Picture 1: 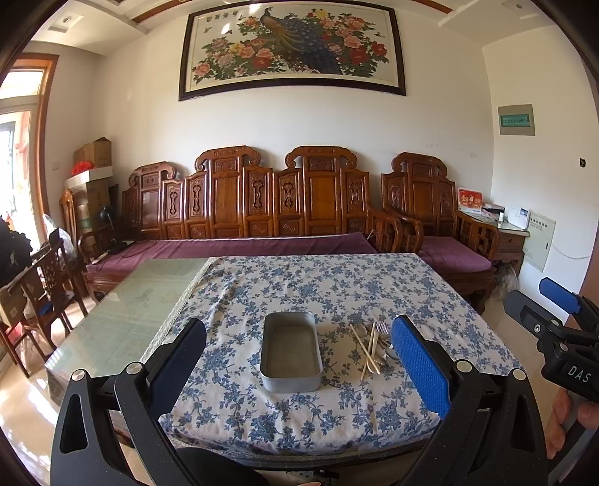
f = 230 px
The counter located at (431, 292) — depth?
2.4 ft
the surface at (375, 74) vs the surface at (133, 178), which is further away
the surface at (133, 178)
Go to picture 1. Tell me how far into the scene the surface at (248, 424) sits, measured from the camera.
1.1 ft
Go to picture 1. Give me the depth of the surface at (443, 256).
4.0 ft
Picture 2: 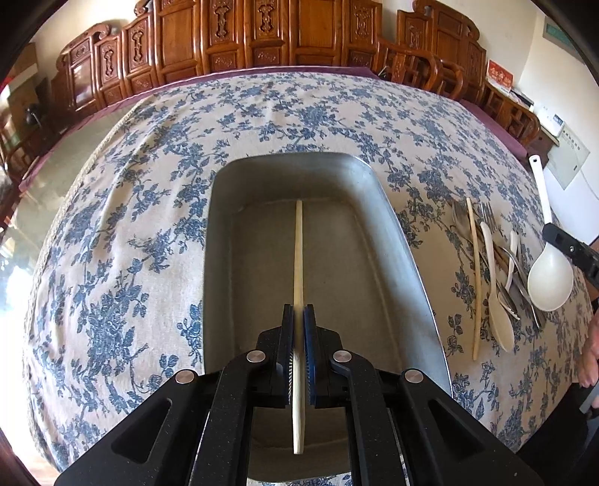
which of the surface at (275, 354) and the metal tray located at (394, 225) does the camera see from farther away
the metal tray located at (394, 225)
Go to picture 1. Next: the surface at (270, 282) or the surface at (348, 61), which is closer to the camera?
the surface at (270, 282)
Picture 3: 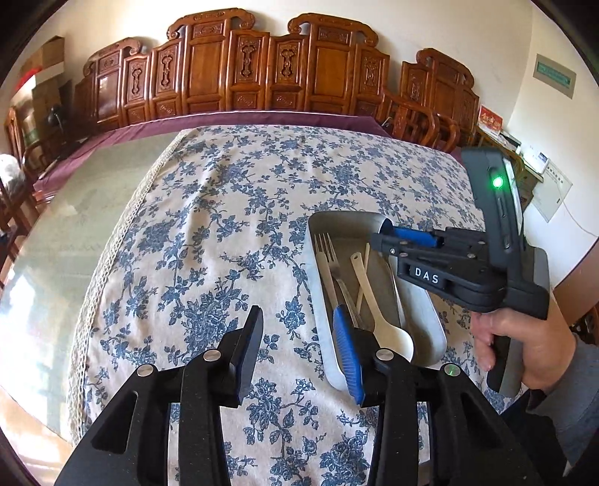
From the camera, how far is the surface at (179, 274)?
0.9 ft
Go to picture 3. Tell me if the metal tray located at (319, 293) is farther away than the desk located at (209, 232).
no
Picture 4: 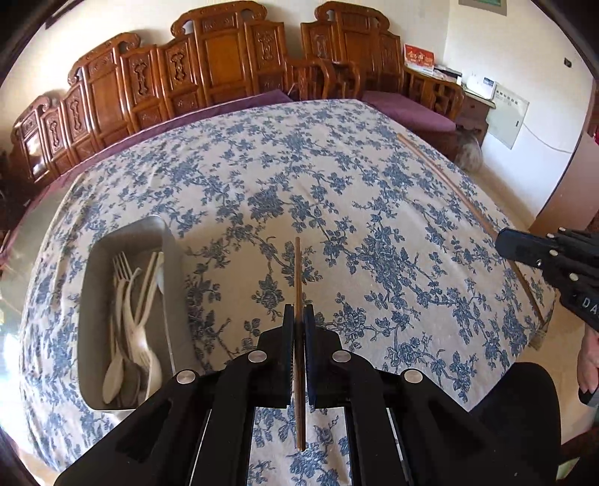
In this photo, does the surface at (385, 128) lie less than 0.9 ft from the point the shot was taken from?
no
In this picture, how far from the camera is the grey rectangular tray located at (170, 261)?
0.7 ft
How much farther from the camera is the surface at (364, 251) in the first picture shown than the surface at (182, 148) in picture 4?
3.0 ft
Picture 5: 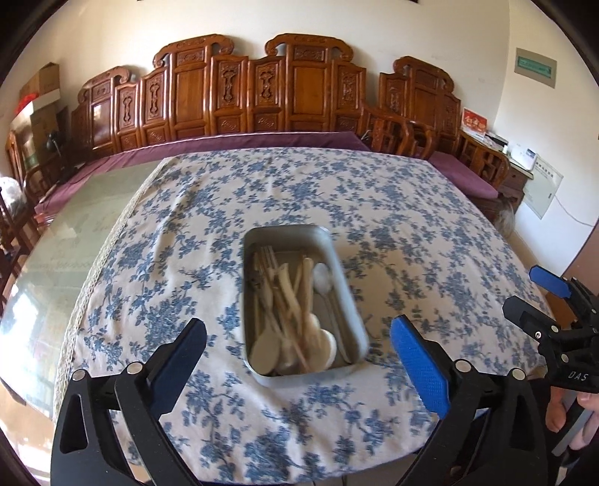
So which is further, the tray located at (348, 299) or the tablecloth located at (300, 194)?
the tablecloth
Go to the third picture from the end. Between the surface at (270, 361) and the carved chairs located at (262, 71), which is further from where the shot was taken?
the carved chairs located at (262, 71)
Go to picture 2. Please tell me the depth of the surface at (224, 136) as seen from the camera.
0.9 ft
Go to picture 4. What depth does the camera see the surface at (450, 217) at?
1.0 ft
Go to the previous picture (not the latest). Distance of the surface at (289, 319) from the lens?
0.4 ft
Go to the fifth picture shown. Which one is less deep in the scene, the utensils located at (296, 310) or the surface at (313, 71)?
the utensils located at (296, 310)
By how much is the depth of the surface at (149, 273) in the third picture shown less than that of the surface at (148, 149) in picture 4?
0.7 ft
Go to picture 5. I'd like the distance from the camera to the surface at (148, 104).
3.2 ft
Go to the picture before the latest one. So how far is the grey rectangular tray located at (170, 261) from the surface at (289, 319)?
0.6 ft
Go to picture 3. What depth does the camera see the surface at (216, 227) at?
1.1 ft
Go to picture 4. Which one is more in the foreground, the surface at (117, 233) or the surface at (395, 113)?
the surface at (117, 233)
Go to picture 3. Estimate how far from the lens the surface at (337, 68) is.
3.2 ft
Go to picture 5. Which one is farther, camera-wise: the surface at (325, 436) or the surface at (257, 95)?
the surface at (257, 95)
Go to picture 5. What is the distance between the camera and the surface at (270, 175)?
1.8 ft
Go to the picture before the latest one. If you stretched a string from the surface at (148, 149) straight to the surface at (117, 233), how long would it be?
1.3 ft
